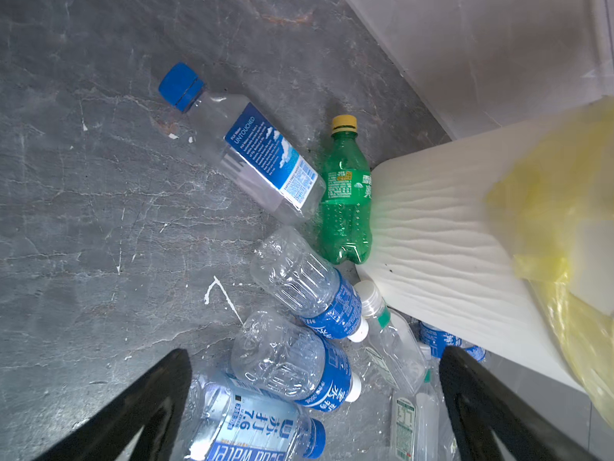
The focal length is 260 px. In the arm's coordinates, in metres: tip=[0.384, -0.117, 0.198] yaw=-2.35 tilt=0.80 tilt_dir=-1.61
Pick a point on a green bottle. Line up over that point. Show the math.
Green bottle: at (346, 174)
Where the gripper would land: (193, 283)
Error right in the image ≈ 0.141 m
Error up in the image ≈ 0.104 m
Image right, in the arm's axes = (cos(yaw), sin(yaw)) = (cos(-2.35), sin(-2.35)) = (-0.703, -0.711)
Image up, in the arm's axes = (-sin(yaw), cos(yaw)) = (0.711, -0.703)
Move = error right * image right + error up * image up = 0.141 * (-0.703, -0.711) + 0.104 * (0.711, -0.703) = (-0.025, -0.173) m
Goal = tip + move = (0.384, -0.117) + (-0.025, -0.173) = (0.359, -0.290) m
Distance to move = sqrt((-0.025)^2 + (-0.173)^2) = 0.175 m
Lined up already (within 0.02 m)? 0.175 >= 0.02, so no
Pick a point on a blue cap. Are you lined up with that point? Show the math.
Blue cap: at (182, 85)
Where the gripper would land: (193, 283)
Error right in the image ≈ -0.021 m
Error up in the image ≈ 0.148 m
Image right, in the arm's axes = (cos(yaw), sin(yaw)) = (cos(-2.35), sin(-2.35)) = (-0.703, -0.711)
Image up, in the arm's axes = (-sin(yaw), cos(yaw)) = (0.711, -0.703)
Move = error right * image right + error up * image up = -0.021 * (-0.703, -0.711) + 0.148 * (0.711, -0.703) = (0.120, -0.089) m
Goal = tip + move = (0.384, -0.117) + (0.120, -0.089) = (0.504, -0.206) m
Distance to move = sqrt(0.120^2 + (-0.089)^2) = 0.149 m
Lined up (within 0.02 m)? 0.149 >= 0.02, so no
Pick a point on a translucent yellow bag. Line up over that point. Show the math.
Translucent yellow bag: at (603, 172)
Where the gripper would land: (193, 283)
Error right in the image ≈ 0.184 m
Error up in the image ≈ 0.079 m
Image right, in the arm's axes = (cos(yaw), sin(yaw)) = (cos(-2.35), sin(-2.35)) = (-0.703, -0.711)
Image up, in the arm's axes = (-sin(yaw), cos(yaw)) = (0.711, -0.703)
Move = error right * image right + error up * image up = 0.184 * (-0.703, -0.711) + 0.079 * (0.711, -0.703) = (-0.073, -0.186) m
Goal = tip + move = (0.384, -0.117) + (-0.073, -0.186) = (0.311, -0.303) m
Distance to move = sqrt((-0.073)^2 + (-0.186)^2) = 0.200 m
Lined up already (within 0.02 m)? 0.200 >= 0.02, so no
